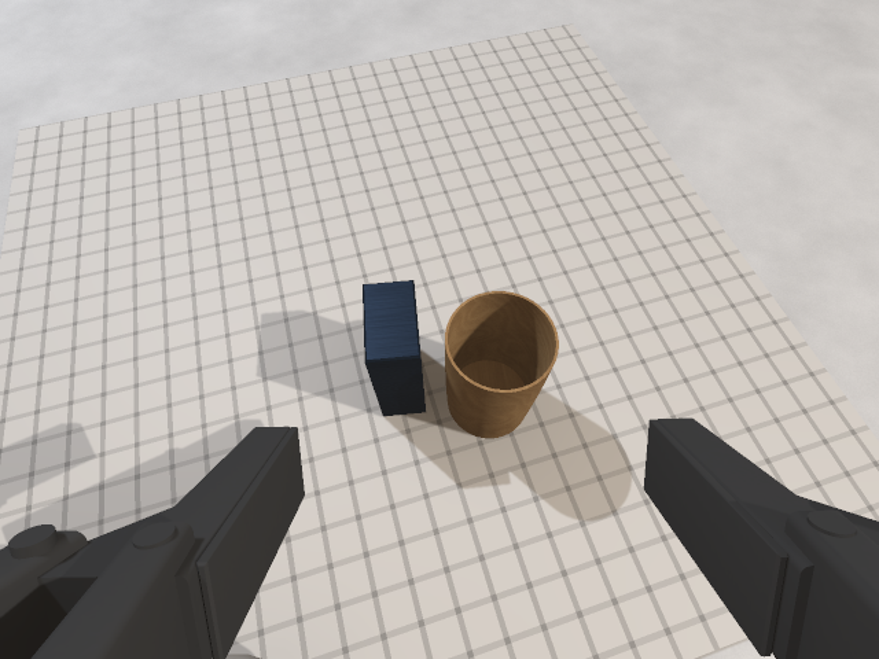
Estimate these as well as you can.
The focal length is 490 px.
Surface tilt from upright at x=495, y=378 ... 90 degrees
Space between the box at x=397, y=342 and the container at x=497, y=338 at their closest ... 0.4 inches
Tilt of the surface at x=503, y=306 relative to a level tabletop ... 90 degrees
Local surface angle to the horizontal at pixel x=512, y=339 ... 89 degrees
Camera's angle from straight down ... 28 degrees
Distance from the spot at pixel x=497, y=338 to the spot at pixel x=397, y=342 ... 2.3 inches
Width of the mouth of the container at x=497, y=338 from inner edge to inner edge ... 1.6 inches
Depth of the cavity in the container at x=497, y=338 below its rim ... 2.4 inches
